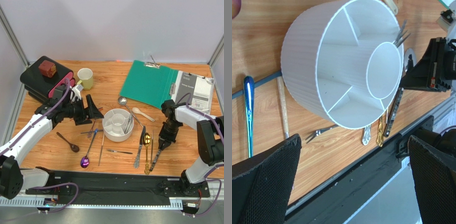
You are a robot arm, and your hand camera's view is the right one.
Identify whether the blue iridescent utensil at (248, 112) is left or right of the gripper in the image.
Left

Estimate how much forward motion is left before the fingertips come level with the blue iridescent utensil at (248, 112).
Roughly 0.068 m

